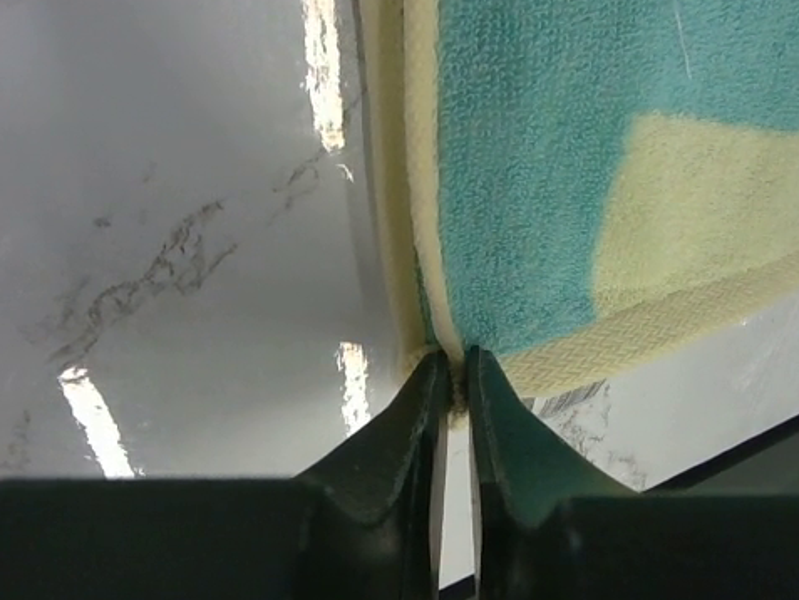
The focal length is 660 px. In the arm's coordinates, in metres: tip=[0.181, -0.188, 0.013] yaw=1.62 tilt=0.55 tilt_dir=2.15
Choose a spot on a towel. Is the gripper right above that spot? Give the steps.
Towel: at (670, 99)
Going straight down, the gripper lands at: (454, 367)
Error right in the picture ≈ 0.052 m
Error up in the picture ≈ 0.054 m
Picture right, in the arm's axes = (cos(yaw), sin(yaw)) = (cos(1.62), sin(1.62)) = (-0.049, 0.999)
Picture up, in the arm's axes = (-sin(yaw), cos(yaw)) = (-0.999, -0.049)
Move = error right × picture right + error up × picture up = 0.052 × (-0.049, 0.999) + 0.054 × (-0.999, -0.049) = (-0.056, 0.049) m
Target = tip + move = (0.181, -0.188) + (-0.056, 0.049) = (0.125, -0.139) m
Length of the move = √((-0.056)² + 0.049²) = 0.074 m
Lined up (within 0.02 m)? 0.074 ≥ 0.02, so no
